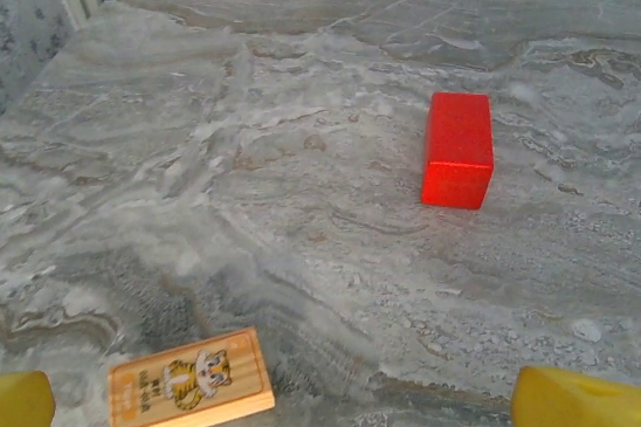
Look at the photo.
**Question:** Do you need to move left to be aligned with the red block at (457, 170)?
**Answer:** No

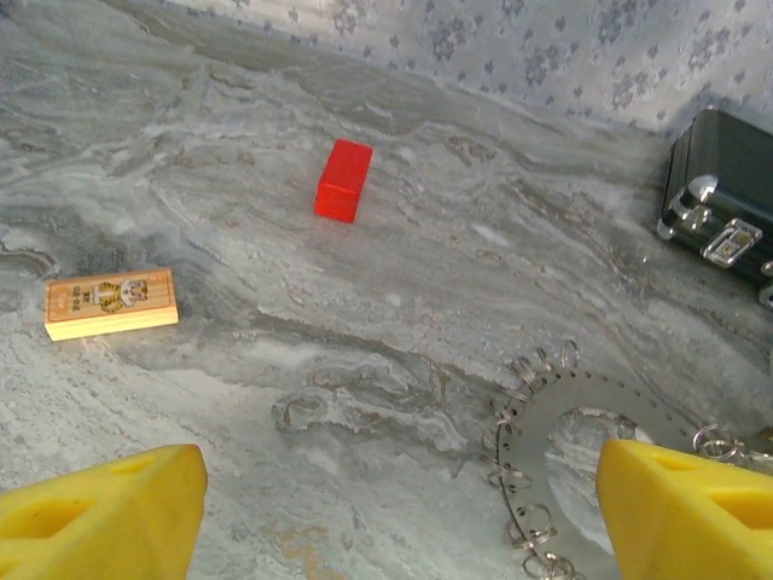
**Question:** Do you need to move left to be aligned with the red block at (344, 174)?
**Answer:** Yes

